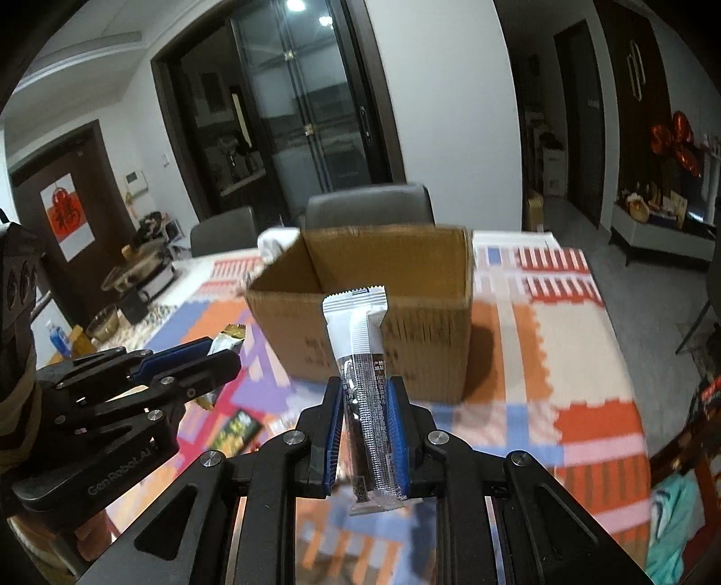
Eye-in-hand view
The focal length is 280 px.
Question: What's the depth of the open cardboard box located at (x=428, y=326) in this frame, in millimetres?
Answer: 220mm

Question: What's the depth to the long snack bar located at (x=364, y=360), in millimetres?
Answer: 114mm

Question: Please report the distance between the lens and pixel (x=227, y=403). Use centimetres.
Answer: 35.9cm

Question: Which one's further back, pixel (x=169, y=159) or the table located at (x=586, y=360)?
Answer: Pixel (x=169, y=159)

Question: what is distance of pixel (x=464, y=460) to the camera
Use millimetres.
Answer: 65mm

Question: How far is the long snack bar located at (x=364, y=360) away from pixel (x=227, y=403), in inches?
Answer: 13.4in

